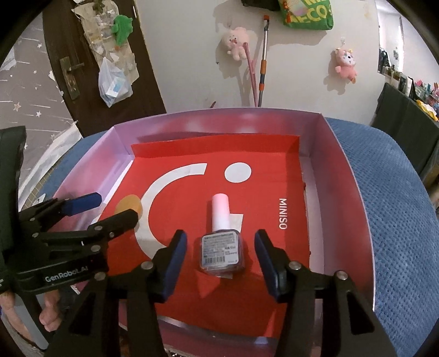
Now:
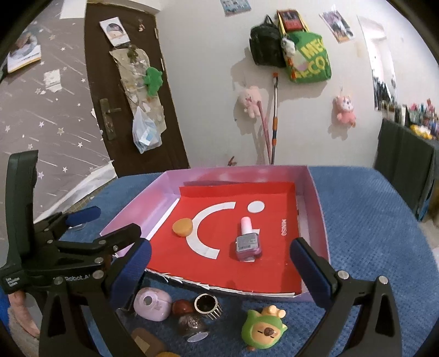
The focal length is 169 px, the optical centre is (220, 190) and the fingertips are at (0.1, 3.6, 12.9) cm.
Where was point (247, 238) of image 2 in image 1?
[221, 242]
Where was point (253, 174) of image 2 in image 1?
[235, 121]
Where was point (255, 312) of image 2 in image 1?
out of view
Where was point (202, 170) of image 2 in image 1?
[164, 118]
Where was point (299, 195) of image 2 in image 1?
[303, 157]
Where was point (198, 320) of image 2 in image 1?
out of view
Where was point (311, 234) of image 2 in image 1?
[326, 228]
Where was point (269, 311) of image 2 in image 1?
out of view
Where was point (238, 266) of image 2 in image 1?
[205, 284]
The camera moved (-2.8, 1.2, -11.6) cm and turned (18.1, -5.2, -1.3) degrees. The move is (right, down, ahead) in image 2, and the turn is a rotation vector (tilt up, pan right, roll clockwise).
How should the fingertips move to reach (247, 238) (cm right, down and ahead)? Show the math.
Same point in image 1: (221, 242)
Lens distortion: small
Without the rotation = (221, 242) rotated by (-18.1, 5.2, 1.3) degrees = (236, 310)
Disparity in y = 310 - 238 = 72 px
Pixels from centre = 310 - 190 = 120 px
Depth = (focal length * move down - pixels from centre * move ahead) / disparity = (169 * 1.2 - 120 * (-11.6)) / 72 = (202.8 - (-1392)) / 72 = 1594.8 / 72 = 22.1 cm
Right of the camera ~ 3.8 cm
Down from the camera ~ 6.5 cm
From the fingertips = (right, down, depth) - fingertips = (3.8, 6.5, 22.1) - (0.1, 3.6, 12.9) = (3.7, 2.9, 9.2) cm
If I closed now, would that point be between the fingertips? no
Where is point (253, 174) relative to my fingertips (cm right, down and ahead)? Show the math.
Same point in image 1: (235, 121)
Lens distortion: small
Without the rotation = (235, 121) rotated by (-18.1, 5.2, 1.3) degrees = (250, 178)
Disparity in y = 178 - 174 = 4 px, too small to triangulate
Estimated depth ~ 32.3 cm
Right of the camera ~ 6.5 cm
Down from the camera ~ -3.2 cm
From the fingertips = (right, down, depth) - fingertips = (6.5, -3.2, 32.3) - (0.1, 3.6, 12.9) = (6.4, -6.8, 19.4) cm
If I closed now, would that point be between the fingertips? no
